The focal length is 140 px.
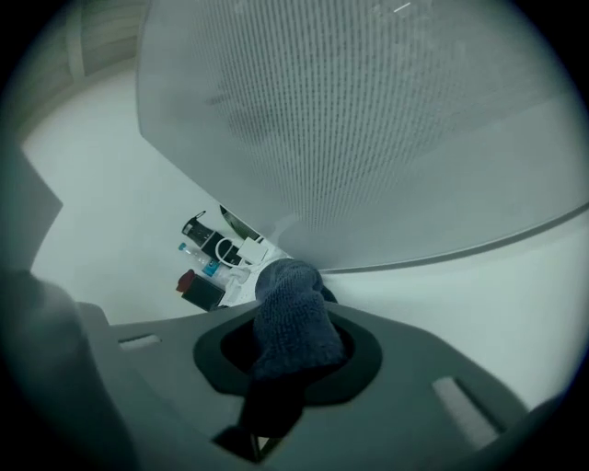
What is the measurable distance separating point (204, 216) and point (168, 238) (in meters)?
0.166

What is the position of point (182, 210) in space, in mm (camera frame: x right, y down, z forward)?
(-442, -93, 468)

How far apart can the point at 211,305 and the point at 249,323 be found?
1.461 feet

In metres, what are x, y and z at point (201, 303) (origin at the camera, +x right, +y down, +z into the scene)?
(-0.300, 0.228, 0.378)

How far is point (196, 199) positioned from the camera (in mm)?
507

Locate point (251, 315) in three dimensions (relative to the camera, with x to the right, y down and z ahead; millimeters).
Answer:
(-25, 50, 76)

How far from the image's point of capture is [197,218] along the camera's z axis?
0.479 meters

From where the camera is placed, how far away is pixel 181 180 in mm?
480

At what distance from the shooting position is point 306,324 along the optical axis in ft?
0.208

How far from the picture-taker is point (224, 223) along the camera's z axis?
561 mm

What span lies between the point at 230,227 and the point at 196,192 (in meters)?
0.213

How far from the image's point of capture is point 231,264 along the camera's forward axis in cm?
47.6

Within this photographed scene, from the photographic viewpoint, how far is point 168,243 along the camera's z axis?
0.417 meters

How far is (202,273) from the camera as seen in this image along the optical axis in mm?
462

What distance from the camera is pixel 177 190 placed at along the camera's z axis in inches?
18.25

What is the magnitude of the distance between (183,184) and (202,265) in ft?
1.149
